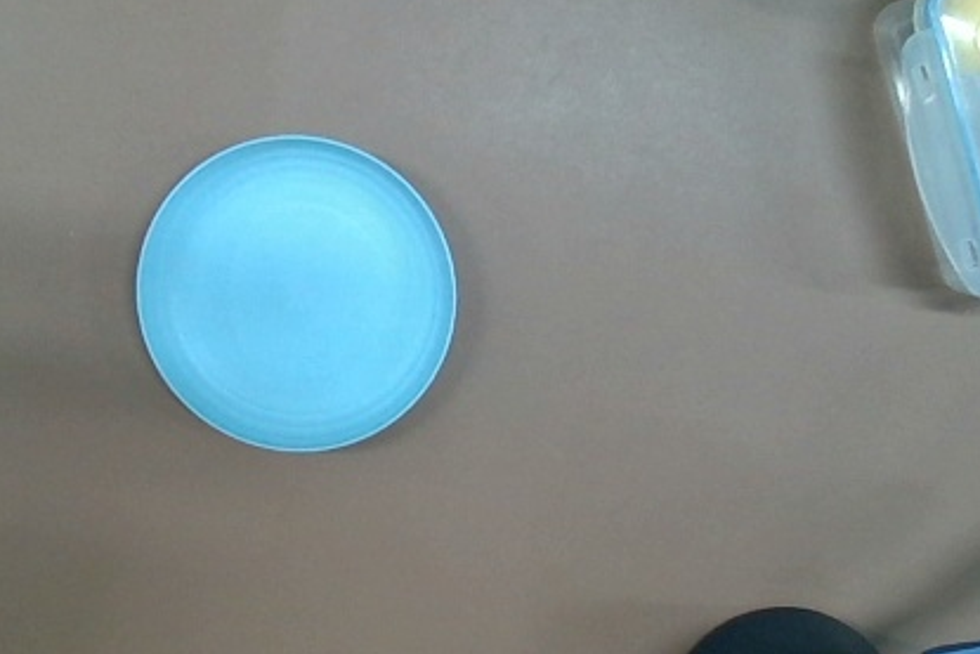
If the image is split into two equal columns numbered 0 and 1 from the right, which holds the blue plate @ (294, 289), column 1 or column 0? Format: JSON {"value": "column 1"}
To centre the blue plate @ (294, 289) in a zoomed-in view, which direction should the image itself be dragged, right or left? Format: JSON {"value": "right"}
